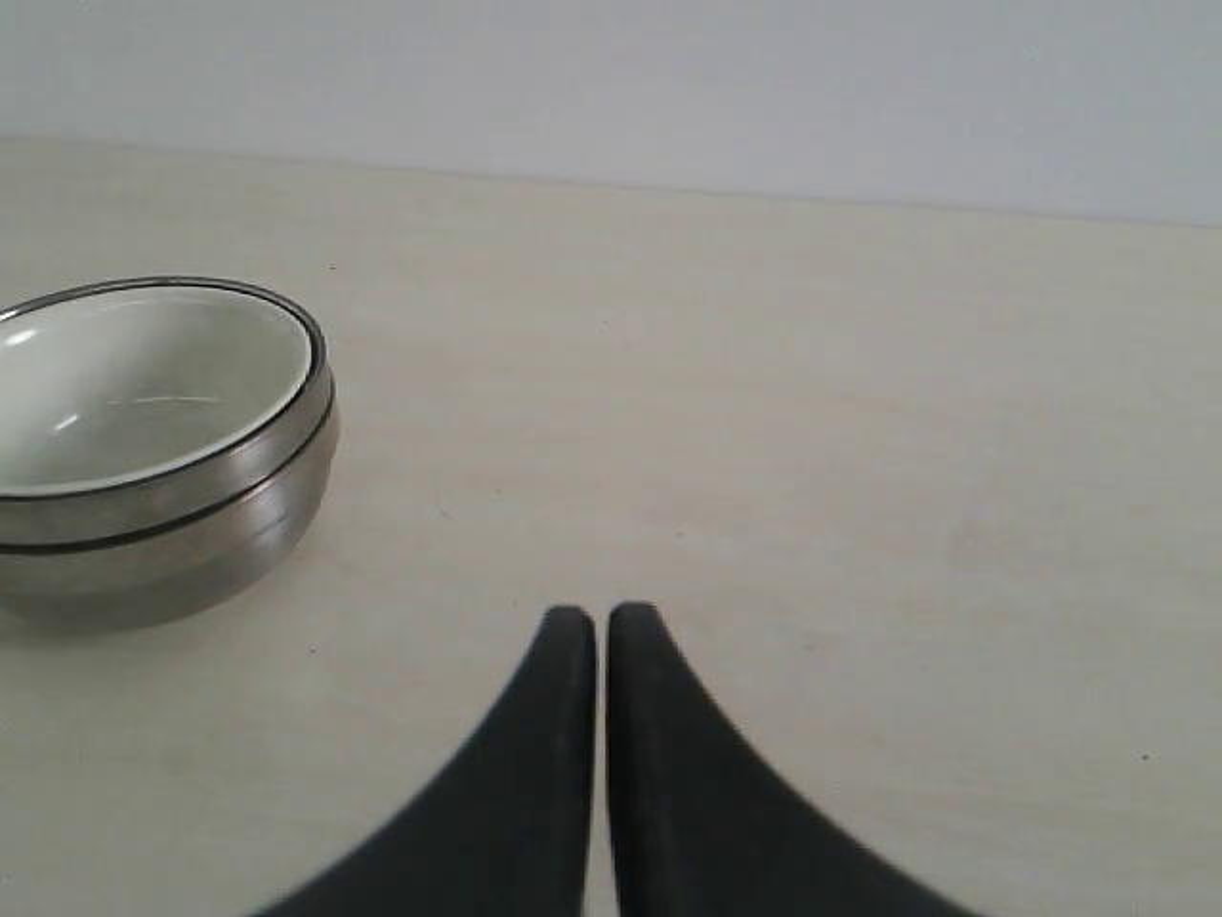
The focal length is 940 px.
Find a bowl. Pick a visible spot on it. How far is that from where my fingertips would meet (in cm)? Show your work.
Where the fingertips would meet: pixel (604, 668), depth ~ 12.0 cm
Bowl: pixel (172, 421), depth ~ 39.0 cm
Forward = object depth - fingertip depth = 39.0 - 12.0 = 27.0 cm
Right of the fingertips ~ -17.9 cm
Down from the fingertips ~ -3.1 cm
Straight-line distance = sqrt(forward**2 + right**2 + down**2) = sqrt(27.0**2 + (-17.9)**2 + (-3.1)**2) = 32.5 cm
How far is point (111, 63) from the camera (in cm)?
67.2
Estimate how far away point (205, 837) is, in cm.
27.7
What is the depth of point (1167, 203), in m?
0.623
